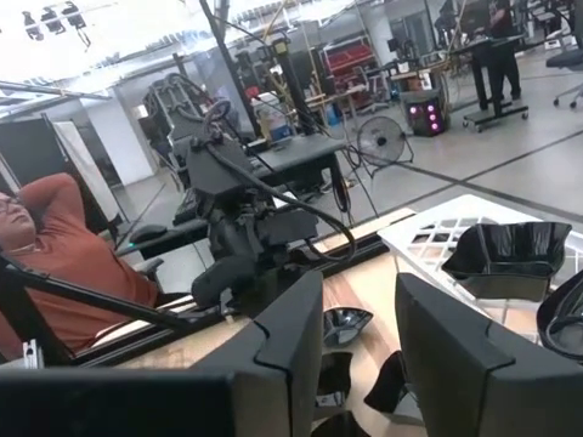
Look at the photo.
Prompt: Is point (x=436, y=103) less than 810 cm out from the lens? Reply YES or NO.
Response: YES.

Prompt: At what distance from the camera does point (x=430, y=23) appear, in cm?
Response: 431.9

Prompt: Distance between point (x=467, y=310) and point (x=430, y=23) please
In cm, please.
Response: 503.4

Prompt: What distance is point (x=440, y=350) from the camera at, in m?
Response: 0.072

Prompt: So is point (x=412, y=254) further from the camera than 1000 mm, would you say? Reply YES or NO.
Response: NO.

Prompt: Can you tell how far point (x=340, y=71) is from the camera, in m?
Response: 4.370

